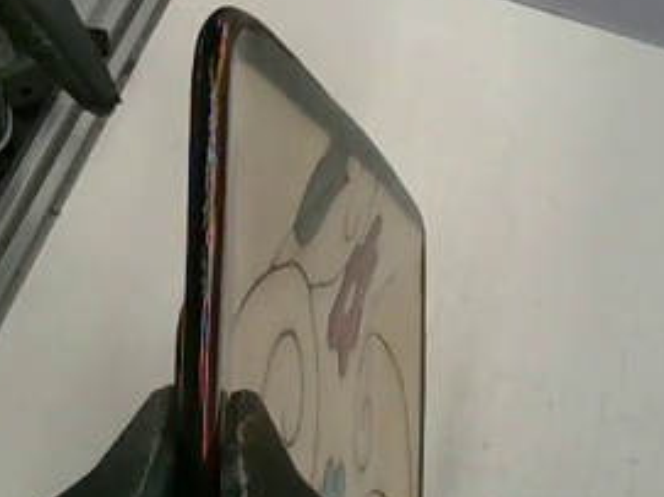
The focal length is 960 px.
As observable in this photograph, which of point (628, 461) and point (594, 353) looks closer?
point (628, 461)

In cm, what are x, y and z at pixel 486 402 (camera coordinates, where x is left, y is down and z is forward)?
(-8.3, 8.4, 52.8)

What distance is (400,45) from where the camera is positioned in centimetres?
66.7

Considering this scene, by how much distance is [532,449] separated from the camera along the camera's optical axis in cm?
51.7

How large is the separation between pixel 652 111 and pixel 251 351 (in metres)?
0.593

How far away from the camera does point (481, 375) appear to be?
21.14 inches

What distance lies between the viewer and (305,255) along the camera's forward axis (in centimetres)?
16.3

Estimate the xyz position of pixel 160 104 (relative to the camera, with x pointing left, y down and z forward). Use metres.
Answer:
(0.109, -0.090, 0.603)

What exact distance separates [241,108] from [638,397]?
0.467m

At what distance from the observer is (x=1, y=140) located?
20.89 inches

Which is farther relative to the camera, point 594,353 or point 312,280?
point 594,353

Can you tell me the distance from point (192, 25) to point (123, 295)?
0.214 metres

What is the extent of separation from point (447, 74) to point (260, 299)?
54.1 centimetres

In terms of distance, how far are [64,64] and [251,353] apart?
0.110 meters

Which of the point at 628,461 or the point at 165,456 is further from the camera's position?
the point at 628,461

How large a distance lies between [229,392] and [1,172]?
0.460 metres

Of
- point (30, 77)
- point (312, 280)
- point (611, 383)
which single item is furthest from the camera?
point (30, 77)

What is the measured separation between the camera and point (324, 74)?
64.0 centimetres

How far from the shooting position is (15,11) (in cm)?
20.8

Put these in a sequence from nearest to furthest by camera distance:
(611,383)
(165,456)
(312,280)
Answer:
(165,456), (312,280), (611,383)

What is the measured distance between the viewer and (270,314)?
144 mm

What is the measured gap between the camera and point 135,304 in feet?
1.714

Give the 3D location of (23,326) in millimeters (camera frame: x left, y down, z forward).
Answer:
(166, 42, 503)
